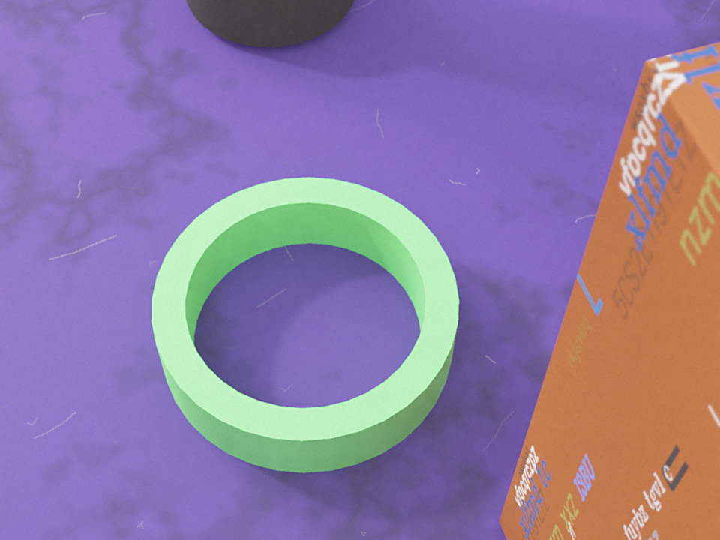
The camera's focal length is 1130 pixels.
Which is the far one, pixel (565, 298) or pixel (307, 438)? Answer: Pixel (565, 298)
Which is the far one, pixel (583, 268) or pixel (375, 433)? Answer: Pixel (375, 433)
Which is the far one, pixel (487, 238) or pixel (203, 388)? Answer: Pixel (487, 238)
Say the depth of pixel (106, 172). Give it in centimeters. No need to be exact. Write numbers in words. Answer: Forty-two centimetres
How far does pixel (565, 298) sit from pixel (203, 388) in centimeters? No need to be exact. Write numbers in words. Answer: Thirteen centimetres
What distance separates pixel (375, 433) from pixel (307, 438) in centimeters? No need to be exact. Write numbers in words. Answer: Two centimetres
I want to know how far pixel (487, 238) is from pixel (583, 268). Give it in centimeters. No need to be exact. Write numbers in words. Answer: Eighteen centimetres
